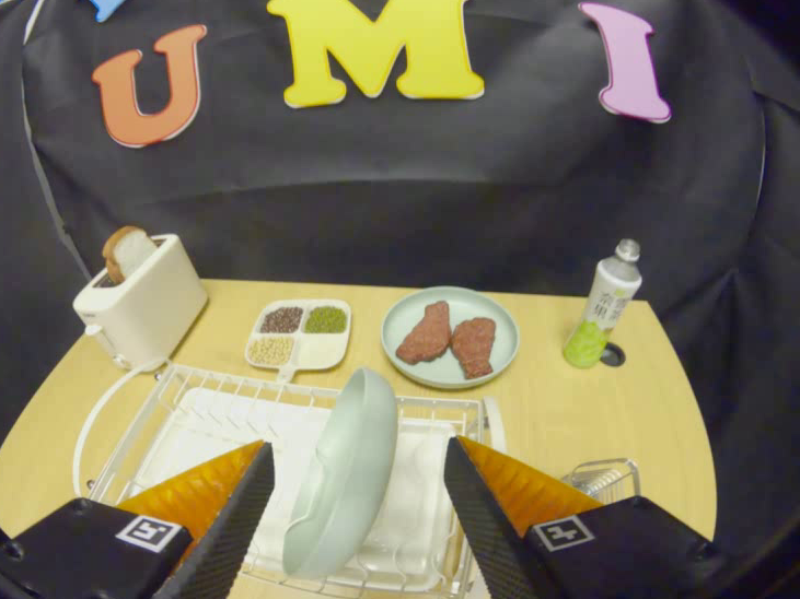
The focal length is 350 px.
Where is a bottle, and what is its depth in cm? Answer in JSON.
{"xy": [618, 275], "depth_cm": 35.0}
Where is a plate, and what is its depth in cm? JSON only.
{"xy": [438, 374], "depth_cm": 47.2}
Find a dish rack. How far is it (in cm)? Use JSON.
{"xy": [209, 410], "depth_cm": 43.5}
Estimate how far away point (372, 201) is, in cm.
63.6
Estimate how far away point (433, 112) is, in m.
0.496
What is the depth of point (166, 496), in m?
0.085
